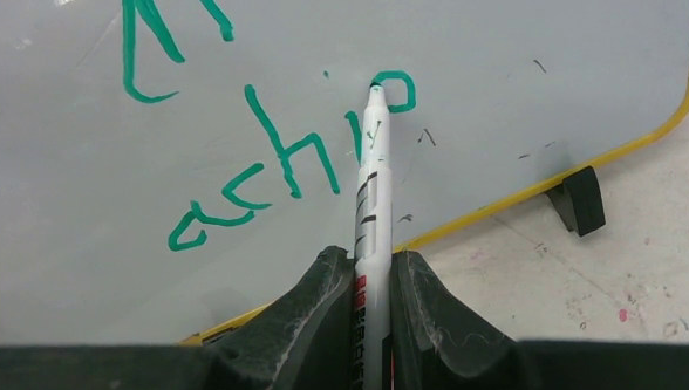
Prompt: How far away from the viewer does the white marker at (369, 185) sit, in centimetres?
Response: 13.9 cm.

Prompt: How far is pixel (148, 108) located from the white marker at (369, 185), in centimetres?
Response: 6.8 cm.

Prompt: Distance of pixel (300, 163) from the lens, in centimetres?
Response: 17.4 cm.

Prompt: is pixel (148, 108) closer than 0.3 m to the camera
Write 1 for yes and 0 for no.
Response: 1

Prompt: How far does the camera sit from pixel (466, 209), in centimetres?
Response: 20.4 cm.

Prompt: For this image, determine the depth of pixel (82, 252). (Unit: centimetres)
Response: 18.0 cm.

